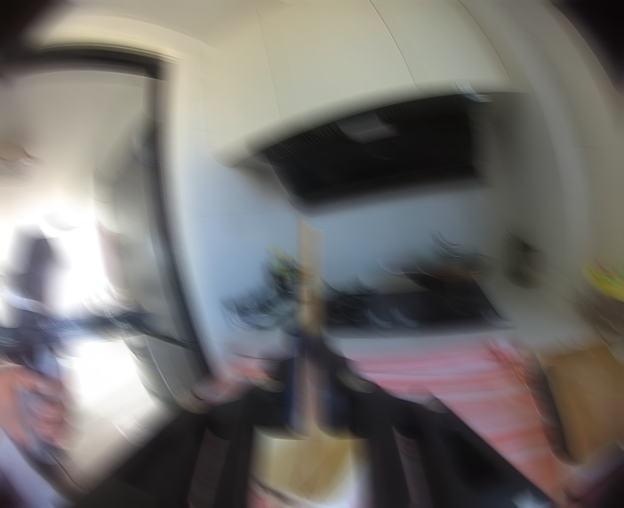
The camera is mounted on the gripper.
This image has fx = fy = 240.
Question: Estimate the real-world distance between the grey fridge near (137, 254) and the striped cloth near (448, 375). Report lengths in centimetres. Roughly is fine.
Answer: They're about 137 cm apart.

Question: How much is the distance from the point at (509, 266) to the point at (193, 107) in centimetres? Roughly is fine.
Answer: Estimated: 161 cm.

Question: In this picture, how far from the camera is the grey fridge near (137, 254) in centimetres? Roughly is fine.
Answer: Its depth is about 100 cm.

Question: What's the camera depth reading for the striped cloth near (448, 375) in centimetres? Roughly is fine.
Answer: The striped cloth near (448, 375) sits about 47 cm away.

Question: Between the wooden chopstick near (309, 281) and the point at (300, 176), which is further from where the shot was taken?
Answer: My answer is the point at (300, 176).

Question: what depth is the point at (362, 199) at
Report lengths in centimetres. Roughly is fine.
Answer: Maybe 103 cm.

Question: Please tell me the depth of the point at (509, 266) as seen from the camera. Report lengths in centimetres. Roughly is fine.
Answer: I'd estimate 83 cm.

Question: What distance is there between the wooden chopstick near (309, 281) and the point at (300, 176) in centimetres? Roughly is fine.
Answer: It's about 98 cm.

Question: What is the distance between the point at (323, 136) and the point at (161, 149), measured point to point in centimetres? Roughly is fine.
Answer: That's roughly 63 cm.

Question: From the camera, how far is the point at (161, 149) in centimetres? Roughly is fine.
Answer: The camera is 71 cm from the point at (161, 149).

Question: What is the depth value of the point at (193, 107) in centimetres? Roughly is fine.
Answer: Looks like 79 cm.

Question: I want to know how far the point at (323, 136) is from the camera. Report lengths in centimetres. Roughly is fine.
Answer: It's roughly 79 cm from the lens.

